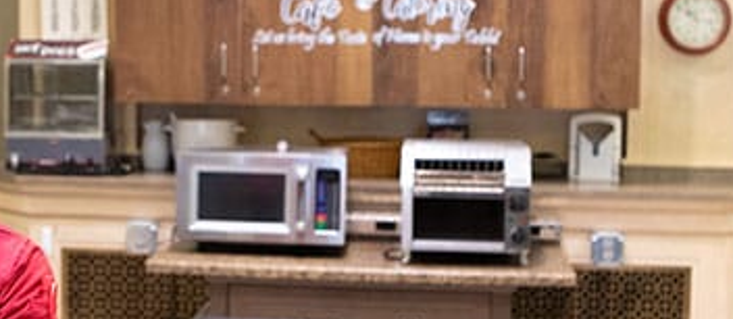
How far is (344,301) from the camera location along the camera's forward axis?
4957 mm

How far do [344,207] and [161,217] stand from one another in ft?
2.38

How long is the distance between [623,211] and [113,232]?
5.53 ft

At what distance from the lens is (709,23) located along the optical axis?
5.72 meters

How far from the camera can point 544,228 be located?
5195 millimetres

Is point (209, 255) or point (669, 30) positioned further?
point (669, 30)

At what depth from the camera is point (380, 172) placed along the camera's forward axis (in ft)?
18.2

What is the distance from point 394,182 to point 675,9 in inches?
47.4

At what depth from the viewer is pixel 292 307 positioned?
4.96 m

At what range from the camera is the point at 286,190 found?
16.2 feet

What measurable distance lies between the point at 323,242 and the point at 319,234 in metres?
0.03

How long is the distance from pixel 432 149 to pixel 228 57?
89 cm

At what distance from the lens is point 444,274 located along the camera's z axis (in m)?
4.74

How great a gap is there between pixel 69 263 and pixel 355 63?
3.95 ft

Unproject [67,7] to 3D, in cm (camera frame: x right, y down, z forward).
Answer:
(-110, -56, 576)

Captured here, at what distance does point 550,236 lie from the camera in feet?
17.1

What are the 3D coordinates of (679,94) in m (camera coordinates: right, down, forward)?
(1.10, -0.23, 5.78)

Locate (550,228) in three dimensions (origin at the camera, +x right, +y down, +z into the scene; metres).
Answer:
(0.59, 0.22, 5.20)

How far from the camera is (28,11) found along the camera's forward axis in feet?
19.1
